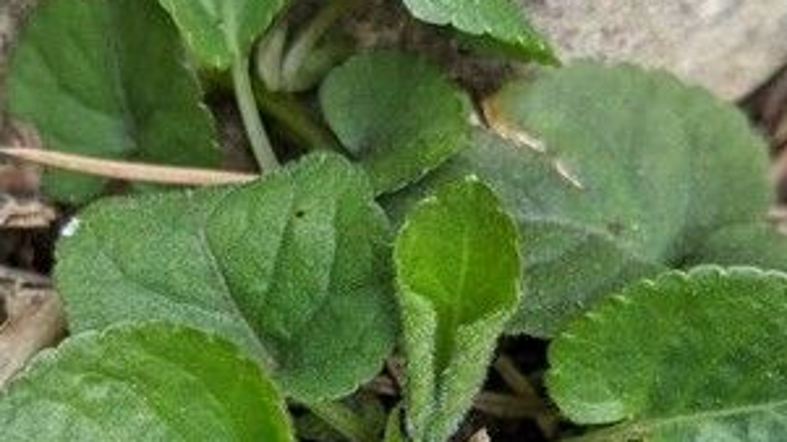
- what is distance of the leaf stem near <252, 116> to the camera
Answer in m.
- approximately 0.230 m
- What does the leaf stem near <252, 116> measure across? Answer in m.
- approximately 0.002 m
